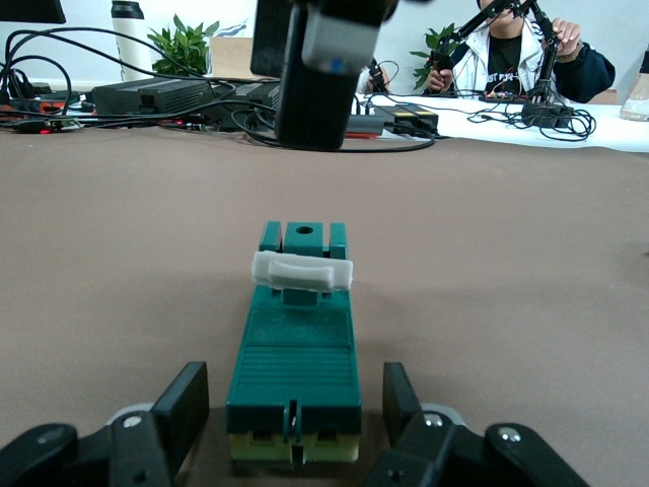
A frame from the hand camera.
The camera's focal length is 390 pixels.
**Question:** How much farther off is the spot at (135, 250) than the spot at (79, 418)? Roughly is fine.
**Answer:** 12 centimetres

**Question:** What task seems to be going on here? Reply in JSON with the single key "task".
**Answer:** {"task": "lining up an open gripper with a green plastic device, perhaps to pick it up"}

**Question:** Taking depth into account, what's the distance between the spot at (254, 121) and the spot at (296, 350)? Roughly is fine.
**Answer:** 51 centimetres

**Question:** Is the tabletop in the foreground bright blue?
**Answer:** No, the tabletop is brown.

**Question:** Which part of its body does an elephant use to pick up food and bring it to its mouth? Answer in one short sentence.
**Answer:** An elephant uses its trunk.

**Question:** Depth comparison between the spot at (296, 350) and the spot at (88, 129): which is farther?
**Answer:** The spot at (88, 129)

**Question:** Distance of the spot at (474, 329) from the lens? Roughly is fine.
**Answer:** 20 centimetres

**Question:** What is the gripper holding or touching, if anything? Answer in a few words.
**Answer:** Nothing, its jaws are open.

